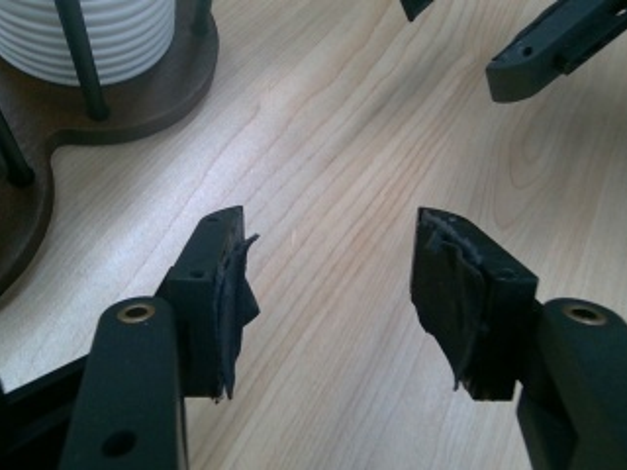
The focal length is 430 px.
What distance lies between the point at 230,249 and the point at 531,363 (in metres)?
0.06

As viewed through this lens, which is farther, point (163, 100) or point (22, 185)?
point (163, 100)

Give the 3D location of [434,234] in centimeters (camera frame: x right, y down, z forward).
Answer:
(2.7, 0.0, 9.7)

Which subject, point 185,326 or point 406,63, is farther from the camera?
point 406,63

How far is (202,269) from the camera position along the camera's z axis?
2.93 inches

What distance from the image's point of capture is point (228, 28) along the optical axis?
0.21 m

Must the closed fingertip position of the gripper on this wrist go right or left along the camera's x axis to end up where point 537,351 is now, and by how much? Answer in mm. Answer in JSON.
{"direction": "right", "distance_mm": 34}

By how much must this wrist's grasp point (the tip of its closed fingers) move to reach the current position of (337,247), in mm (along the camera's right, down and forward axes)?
(7, 3, 72)

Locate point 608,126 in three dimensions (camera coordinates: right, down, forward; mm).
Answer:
(184, -68, 276)

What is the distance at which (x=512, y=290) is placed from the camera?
7.4 centimetres

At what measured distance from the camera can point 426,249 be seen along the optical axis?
0.10 m

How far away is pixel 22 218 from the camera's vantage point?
0.453ft

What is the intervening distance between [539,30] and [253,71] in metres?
0.12

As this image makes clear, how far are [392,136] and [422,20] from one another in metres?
0.10

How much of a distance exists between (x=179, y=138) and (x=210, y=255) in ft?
0.39

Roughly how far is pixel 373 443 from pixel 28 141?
16.7 cm

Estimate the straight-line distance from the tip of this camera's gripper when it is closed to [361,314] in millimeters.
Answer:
72

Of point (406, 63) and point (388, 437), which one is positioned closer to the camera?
point (388, 437)

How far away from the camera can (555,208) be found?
0.766 feet

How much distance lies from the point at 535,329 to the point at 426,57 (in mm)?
214

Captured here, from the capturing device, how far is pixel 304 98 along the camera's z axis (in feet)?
0.69

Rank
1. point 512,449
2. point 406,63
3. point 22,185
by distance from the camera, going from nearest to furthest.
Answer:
point 22,185, point 512,449, point 406,63

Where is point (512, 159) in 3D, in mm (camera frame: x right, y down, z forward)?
(108, -41, 238)

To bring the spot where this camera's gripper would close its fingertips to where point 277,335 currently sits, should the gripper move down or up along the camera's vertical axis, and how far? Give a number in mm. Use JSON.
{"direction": "down", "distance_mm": 36}

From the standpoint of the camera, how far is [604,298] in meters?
0.22

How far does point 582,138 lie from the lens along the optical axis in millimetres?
264

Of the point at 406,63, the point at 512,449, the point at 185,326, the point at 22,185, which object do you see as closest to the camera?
the point at 185,326
